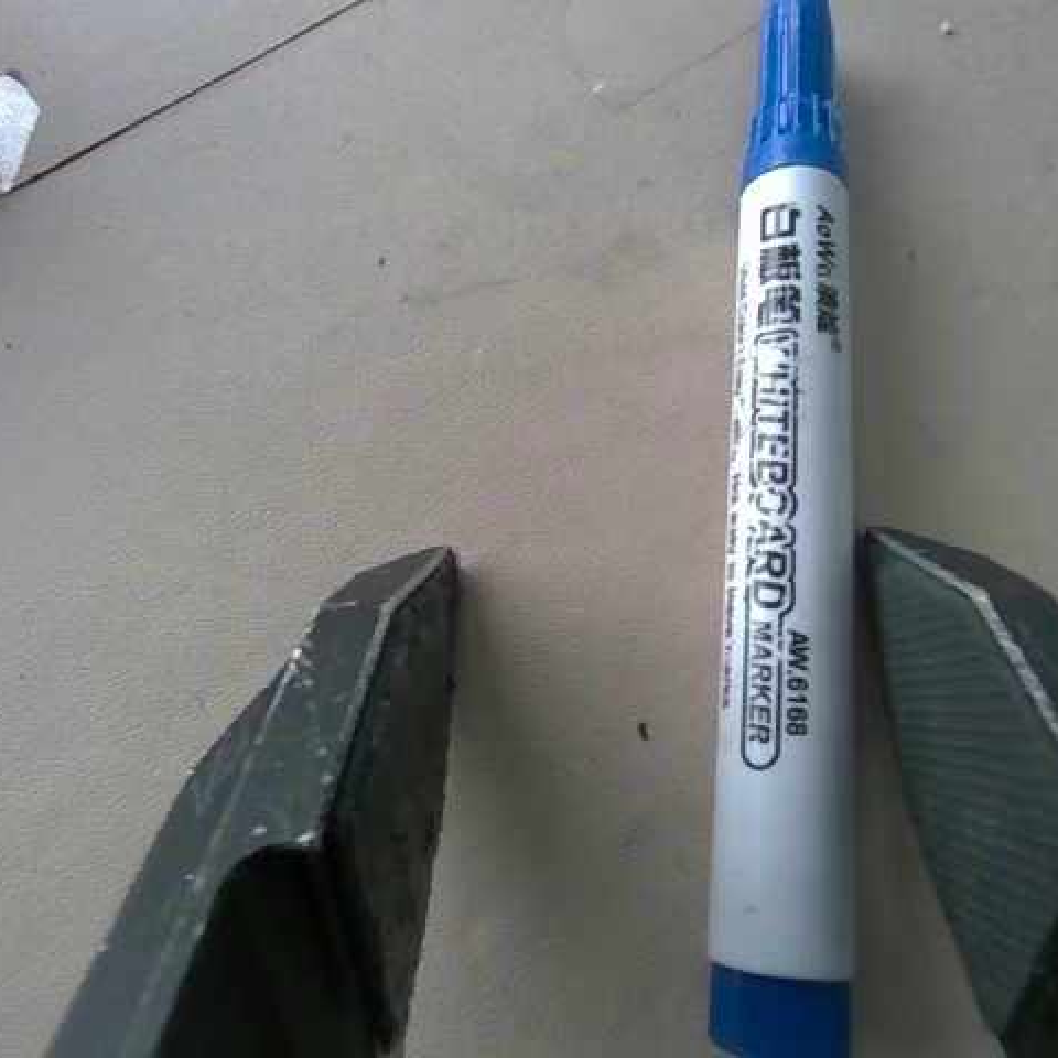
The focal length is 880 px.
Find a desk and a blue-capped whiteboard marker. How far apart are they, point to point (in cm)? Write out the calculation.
Desk: at (210, 331), depth ~ 12.3 cm
Blue-capped whiteboard marker: at (787, 530), depth ~ 9.4 cm
Gap across the image ~ 8.0 cm
Depth gap = 12.3 - 9.4 = 2.9 cm
Distance = sqrt(gap across the image**2 + depth gap**2) = sqrt(8.0**2 + 2.9**2) = 8.5 cm
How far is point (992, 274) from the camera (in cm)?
11.2
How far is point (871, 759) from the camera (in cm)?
9.8
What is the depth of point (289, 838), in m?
0.058
